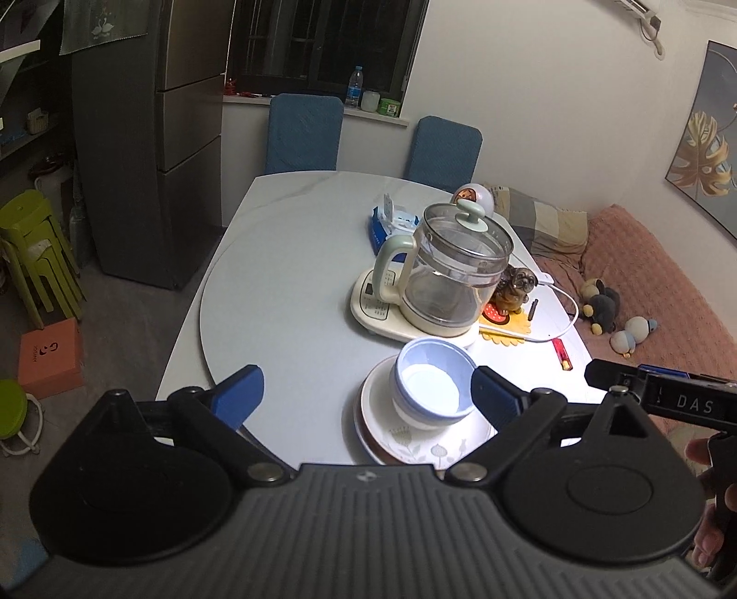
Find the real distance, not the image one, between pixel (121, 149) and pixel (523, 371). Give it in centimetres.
Between pixel (121, 149) and pixel (523, 371), the distance is 159.4 cm.
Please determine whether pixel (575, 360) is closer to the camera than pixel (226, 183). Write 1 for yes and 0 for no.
1
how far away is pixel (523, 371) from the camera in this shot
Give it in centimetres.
Measured from the camera, pixel (523, 371) is 59.7 cm away.
